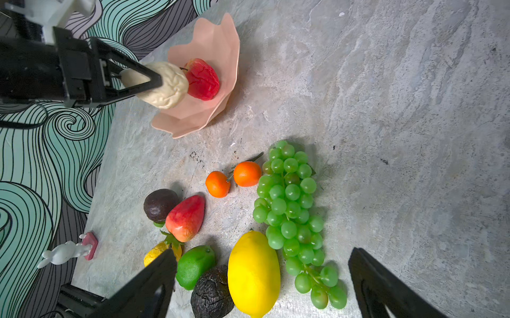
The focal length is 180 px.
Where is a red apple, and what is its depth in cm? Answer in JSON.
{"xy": [185, 217], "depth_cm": 29.4}
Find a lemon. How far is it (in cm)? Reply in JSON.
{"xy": [254, 266], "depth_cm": 20.2}
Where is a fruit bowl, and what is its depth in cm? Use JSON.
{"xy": [213, 45], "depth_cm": 39.5}
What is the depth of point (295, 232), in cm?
19.8
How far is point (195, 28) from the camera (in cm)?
39.1
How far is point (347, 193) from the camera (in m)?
0.222
